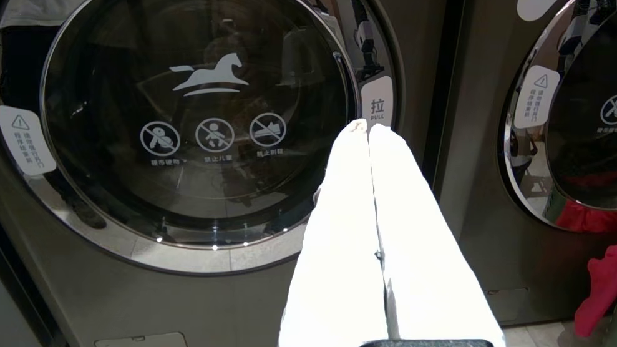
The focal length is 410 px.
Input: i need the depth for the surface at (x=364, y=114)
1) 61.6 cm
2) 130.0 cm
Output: 1)
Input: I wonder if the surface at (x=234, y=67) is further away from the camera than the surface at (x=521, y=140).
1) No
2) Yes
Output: 1)
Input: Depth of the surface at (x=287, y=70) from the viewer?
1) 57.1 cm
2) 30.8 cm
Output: 1)
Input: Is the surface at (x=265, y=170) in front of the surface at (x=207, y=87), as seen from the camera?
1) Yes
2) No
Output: 2)
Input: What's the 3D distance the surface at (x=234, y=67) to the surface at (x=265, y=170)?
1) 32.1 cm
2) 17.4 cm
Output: 2)
